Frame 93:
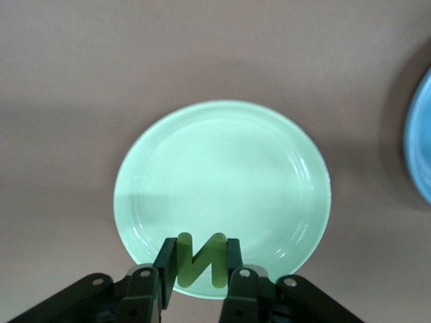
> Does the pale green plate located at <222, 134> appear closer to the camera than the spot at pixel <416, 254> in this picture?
Yes
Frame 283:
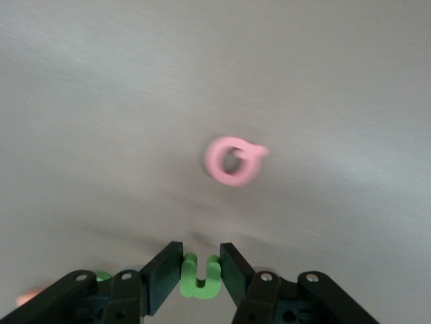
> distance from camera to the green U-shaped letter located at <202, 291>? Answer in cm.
14.6 cm
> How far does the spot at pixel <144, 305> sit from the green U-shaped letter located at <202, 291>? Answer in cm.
4.4 cm
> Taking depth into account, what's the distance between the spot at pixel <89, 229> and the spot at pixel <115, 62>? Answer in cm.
11.7 cm
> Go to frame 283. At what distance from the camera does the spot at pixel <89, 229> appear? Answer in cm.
18.5 cm
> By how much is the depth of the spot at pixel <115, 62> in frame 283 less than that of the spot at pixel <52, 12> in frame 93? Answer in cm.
4.0 cm
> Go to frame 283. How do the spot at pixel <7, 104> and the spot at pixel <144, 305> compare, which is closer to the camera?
The spot at pixel <144, 305>
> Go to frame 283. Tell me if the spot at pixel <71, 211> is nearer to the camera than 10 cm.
No
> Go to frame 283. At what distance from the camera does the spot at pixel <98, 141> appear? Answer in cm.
17.7 cm
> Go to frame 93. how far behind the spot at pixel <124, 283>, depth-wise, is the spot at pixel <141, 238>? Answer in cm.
13.7 cm
